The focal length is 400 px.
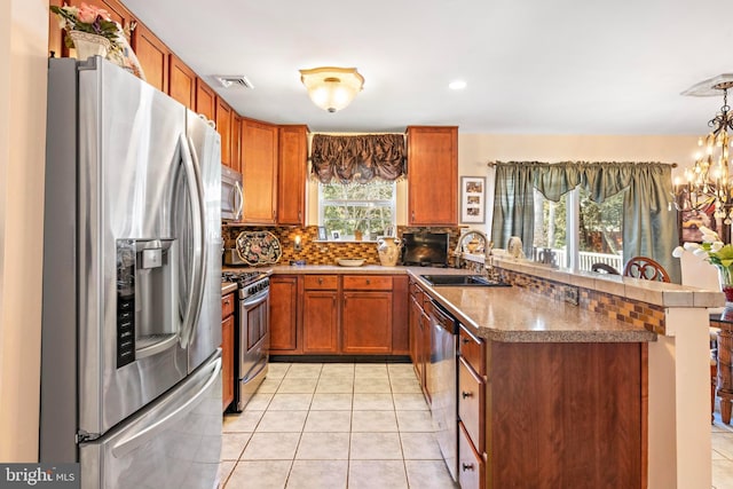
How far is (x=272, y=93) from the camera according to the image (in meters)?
3.40

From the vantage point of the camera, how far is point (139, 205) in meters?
1.29

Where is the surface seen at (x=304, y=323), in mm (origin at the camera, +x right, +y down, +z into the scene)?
(-621, 786, 3941)

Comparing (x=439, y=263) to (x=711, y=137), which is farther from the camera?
(x=439, y=263)

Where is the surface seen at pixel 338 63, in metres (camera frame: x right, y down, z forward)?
(-0.20, -1.29, 2.82)

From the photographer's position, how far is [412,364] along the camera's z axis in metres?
3.86

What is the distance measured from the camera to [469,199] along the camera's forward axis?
466 cm

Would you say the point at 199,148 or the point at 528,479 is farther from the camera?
the point at 199,148

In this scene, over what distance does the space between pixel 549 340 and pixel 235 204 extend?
2.82 m

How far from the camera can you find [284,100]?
3568mm

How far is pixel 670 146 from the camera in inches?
183

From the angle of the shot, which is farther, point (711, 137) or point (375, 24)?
point (711, 137)

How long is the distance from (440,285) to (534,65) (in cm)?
173

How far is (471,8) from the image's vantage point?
2141 millimetres

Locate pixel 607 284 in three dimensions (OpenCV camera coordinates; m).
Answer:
(1.02, 0.17, 1.68)

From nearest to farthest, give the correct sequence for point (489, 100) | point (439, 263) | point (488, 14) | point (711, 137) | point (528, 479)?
point (528, 479) < point (488, 14) < point (711, 137) < point (489, 100) < point (439, 263)

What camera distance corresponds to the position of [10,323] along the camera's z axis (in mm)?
1084

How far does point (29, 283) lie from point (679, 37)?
11.4 ft

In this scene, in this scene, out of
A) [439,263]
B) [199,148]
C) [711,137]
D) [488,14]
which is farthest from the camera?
[439,263]

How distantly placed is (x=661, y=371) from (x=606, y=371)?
6.7 inches

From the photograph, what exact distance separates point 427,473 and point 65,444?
5.42 feet

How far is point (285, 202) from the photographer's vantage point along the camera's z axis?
4266 millimetres

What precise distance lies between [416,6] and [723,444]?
308cm
